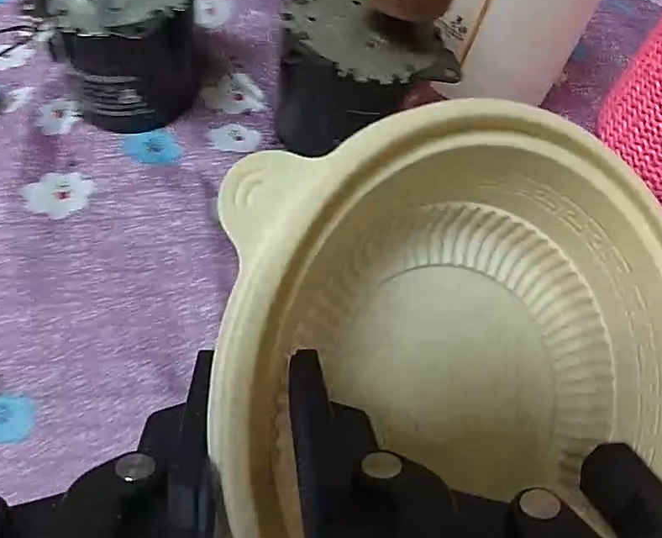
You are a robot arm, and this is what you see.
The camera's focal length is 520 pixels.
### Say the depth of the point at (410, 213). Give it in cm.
around 14.5 cm

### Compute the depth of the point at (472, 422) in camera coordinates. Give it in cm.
around 15.2 cm

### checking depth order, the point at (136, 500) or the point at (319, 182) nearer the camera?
the point at (136, 500)

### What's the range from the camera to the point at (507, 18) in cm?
around 19.1 cm

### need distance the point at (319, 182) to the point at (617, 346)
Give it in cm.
around 11.4 cm

